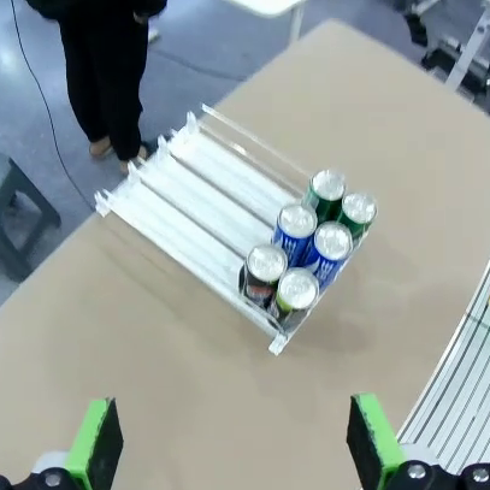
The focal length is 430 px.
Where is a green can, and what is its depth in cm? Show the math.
Position in the image: (323, 196)
Opposite edges: (307, 192), (341, 200)
Apparent span = sqrt((341 - 307)^2 + (200 - 192)^2) = 35 px
Physical span: about 4.9 cm
Distance = focal length * physical span / apparent span = 430 * 4.9 / 35 = 60.2 cm
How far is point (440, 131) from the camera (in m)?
0.827
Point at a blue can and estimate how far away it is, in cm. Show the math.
Position in the image: (296, 223)
Opposite edges: (276, 226), (309, 241)
Apparent span = sqrt((309 - 276)^2 + (241 - 226)^2) = 36 px
Physical span: about 4.6 cm
Distance = focal length * physical span / apparent span = 430 * 4.6 / 36 = 54.9 cm
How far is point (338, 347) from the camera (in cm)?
63.5
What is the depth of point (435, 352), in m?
0.640
